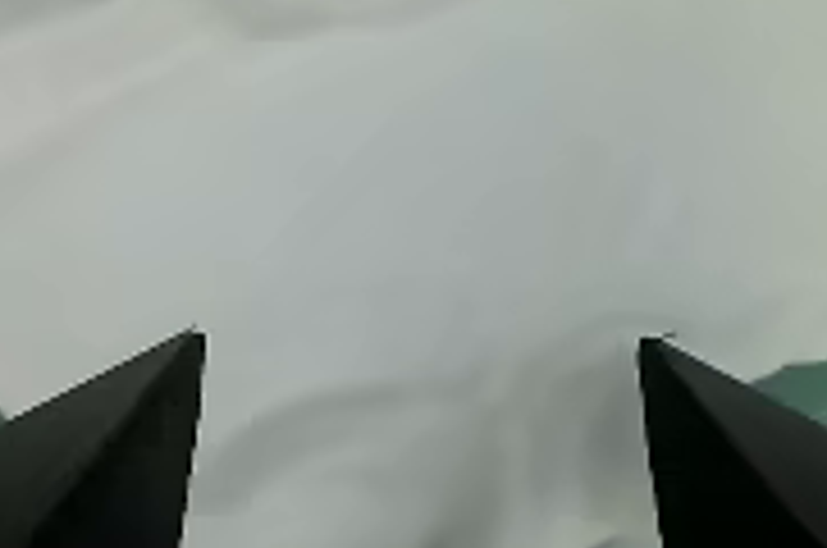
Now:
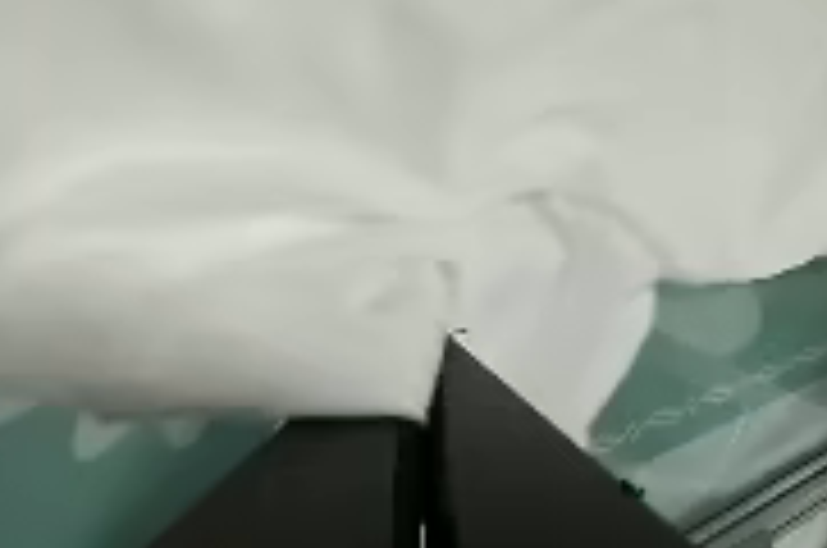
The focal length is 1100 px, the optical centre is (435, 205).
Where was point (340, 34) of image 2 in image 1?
[442, 329]
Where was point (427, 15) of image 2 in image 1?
[502, 305]
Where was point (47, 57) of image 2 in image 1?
[270, 386]
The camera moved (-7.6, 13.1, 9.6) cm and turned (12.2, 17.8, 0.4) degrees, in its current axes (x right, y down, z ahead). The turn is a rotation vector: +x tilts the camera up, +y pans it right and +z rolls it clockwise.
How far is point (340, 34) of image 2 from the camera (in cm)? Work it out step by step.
In image 1: (442, 329)
Lens distortion: small
Without the rotation = (442, 329) rotated by (-12.2, -17.8, -0.4) degrees = (81, 592)
Disparity in y = 592 - 34 = 558 px
Pixels from centre = 592 - 205 = 387 px
Depth = (focal length * move down - pixels from centre * move ahead) / disparity = (1100 * 13.1 - 387 * 9.6) / 558 = (14410 - 3715.2) / 558 = 10694.8 / 558 = 19.2 cm
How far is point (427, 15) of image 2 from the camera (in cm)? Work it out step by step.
In image 1: (502, 305)
Lens distortion: small
Without the rotation = (502, 305) rotated by (-12.2, -17.8, -0.4) degrees = (150, 559)
Disparity in y = 559 - 15 = 544 px
Pixels from centre = 559 - 205 = 354 px
Depth = (focal length * move down - pixels from centre * move ahead) / disparity = (1100 * 13.1 - 354 * 9.6) / 544 = (14410 - 3398.4) / 544 = 11011.6 / 544 = 20.2 cm
